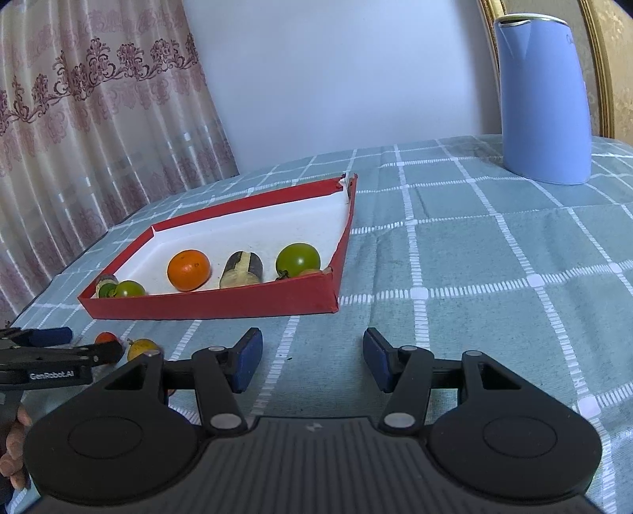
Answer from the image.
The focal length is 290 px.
Operator: I'm trying to figure out if point (185,177) or point (478,249) is closer to the camera. Which? Answer in a sentence.
Robot: I'd say point (478,249).
Operator: From point (183,237), how far is point (478,249)? Answer in a sentence.
Robot: It's about 38.8 centimeters.
Operator: Check whether the distance from the camera to point (116,361) exceeds 52 centimeters. True or false?
Robot: False
Operator: Quick check: how far is point (406,150) from point (184,58)? Tell me briefly.
Robot: Best guess: 125.4 centimeters.
Operator: Which one is less deep in the scene, point (69,203) or point (183,237)? Answer in a sentence.
Robot: Point (183,237) is nearer the lens.
Operator: Tell me the distance between the camera and point (184,58). Tell me briefly.
Robot: 108.7 centimeters or so.
